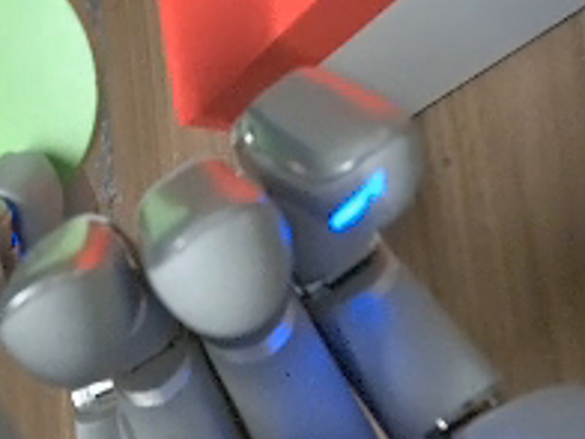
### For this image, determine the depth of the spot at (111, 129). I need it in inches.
Looks like 16.4 inches.

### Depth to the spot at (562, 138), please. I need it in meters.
Around 0.215 meters.

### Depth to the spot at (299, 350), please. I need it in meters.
0.093 meters, roughly.

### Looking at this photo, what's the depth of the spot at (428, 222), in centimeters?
Its depth is about 24.2 centimeters.

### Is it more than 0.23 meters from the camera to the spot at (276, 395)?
no

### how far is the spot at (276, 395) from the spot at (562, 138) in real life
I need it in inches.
roughly 5.9 inches

